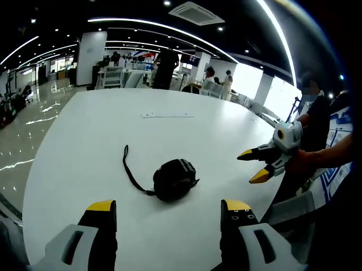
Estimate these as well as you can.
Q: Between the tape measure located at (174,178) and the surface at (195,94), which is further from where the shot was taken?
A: the surface at (195,94)
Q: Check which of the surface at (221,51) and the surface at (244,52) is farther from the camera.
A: the surface at (221,51)
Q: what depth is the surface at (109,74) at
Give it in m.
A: roughly 2.28 metres
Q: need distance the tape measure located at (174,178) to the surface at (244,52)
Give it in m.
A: roughly 6.11 metres
